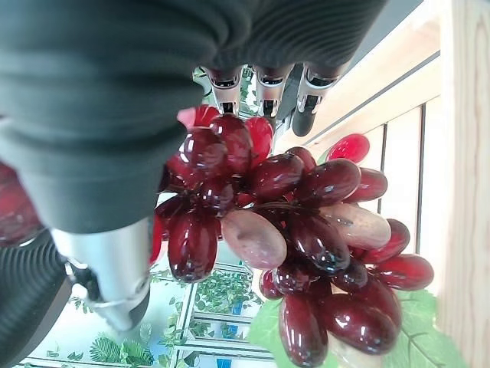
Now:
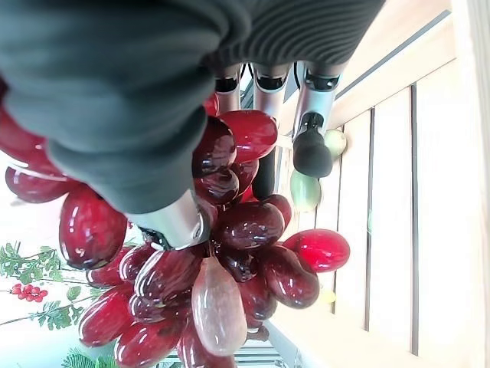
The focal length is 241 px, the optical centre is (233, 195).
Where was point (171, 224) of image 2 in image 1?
moved
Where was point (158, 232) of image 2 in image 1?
on the gripper
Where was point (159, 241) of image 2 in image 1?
on the gripper
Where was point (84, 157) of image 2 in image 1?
on the gripper
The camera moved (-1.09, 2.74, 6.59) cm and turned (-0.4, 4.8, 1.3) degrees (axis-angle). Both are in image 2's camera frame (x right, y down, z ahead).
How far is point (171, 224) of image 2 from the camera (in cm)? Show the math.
Same point in image 1: it moved, so can't triangulate
Depth ≈ 8.0 cm
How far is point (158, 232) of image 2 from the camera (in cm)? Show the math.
Same point in image 1: it moves with the camera, so can't triangulate
Depth ≈ 8.2 cm
